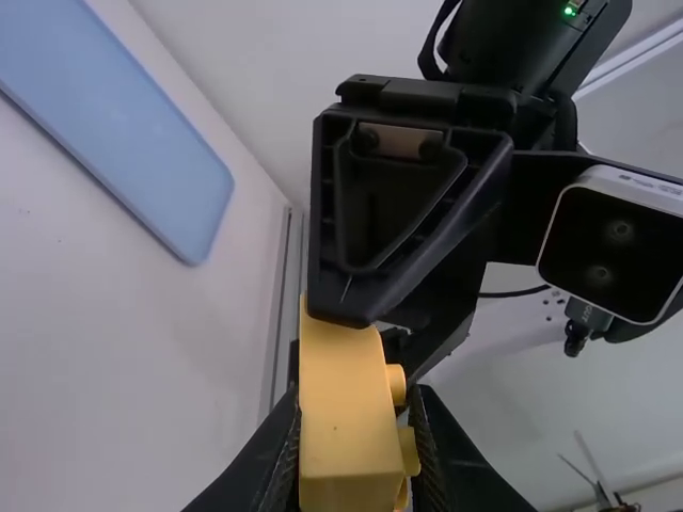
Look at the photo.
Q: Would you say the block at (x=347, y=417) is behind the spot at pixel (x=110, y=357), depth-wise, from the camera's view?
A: no
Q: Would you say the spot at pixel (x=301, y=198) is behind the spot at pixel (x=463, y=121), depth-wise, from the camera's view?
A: yes
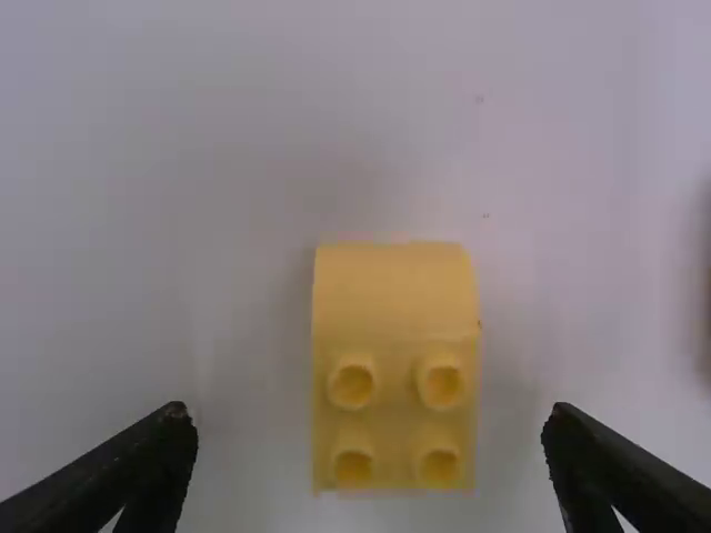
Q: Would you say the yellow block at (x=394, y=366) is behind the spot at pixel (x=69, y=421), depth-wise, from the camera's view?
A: no
